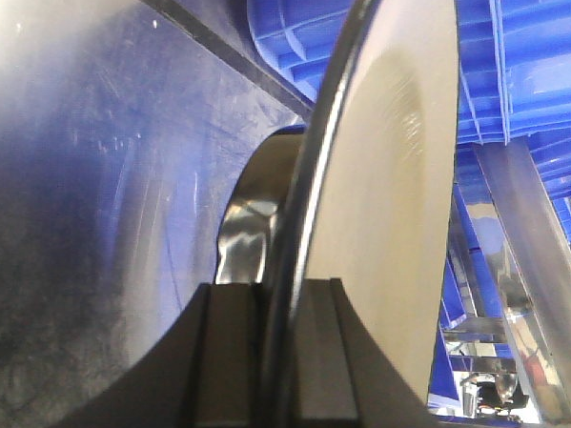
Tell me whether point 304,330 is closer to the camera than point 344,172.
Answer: yes
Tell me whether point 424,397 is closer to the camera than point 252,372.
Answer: no
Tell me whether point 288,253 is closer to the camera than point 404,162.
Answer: yes
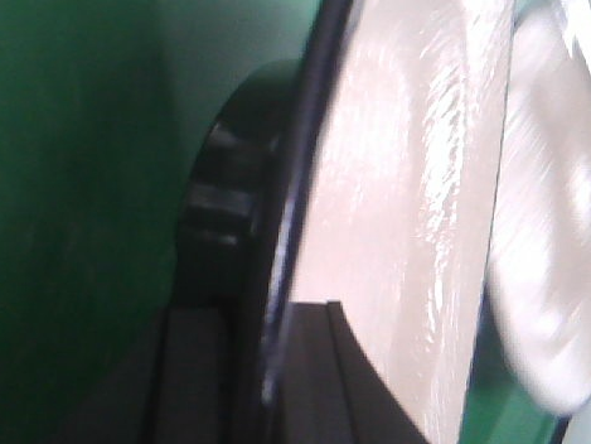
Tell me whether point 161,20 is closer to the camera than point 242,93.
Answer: no
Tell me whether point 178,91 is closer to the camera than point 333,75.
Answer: no
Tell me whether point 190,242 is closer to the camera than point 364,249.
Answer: yes
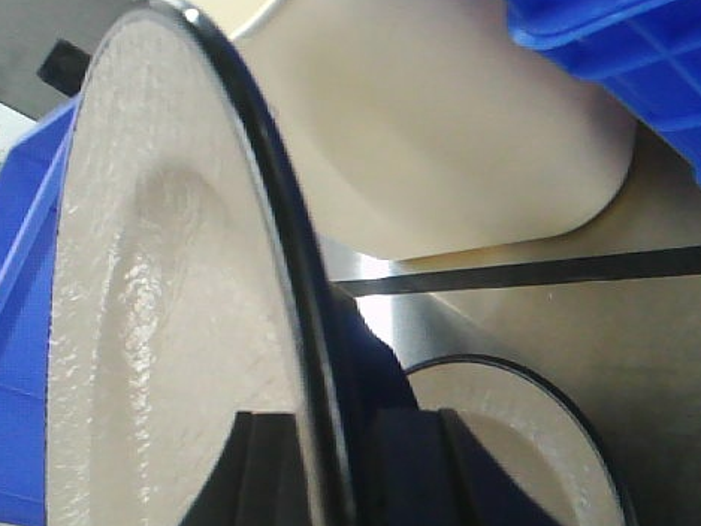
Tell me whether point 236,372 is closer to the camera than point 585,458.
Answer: yes
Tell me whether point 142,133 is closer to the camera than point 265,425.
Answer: no
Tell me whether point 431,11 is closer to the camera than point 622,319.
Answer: yes
